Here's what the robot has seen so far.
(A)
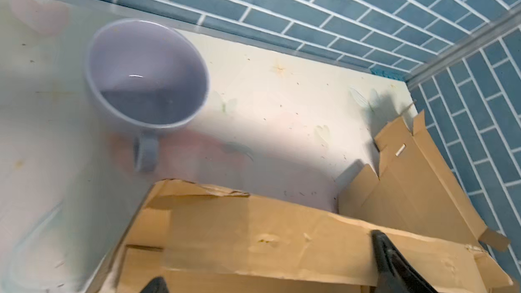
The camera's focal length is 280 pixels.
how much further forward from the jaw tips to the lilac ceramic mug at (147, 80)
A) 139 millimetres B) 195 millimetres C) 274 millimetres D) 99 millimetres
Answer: C)
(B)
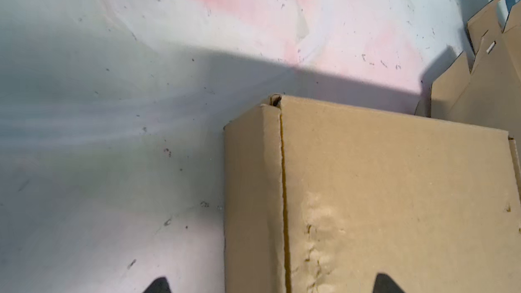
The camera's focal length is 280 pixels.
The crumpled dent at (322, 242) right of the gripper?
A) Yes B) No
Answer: A)
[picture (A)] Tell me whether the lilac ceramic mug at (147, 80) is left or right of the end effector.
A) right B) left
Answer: B)
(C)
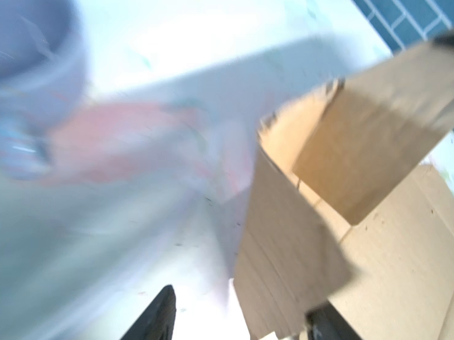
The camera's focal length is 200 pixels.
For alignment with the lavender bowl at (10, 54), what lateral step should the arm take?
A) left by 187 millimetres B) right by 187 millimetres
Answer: A)
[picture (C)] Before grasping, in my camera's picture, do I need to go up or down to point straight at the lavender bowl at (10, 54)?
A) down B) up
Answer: B)
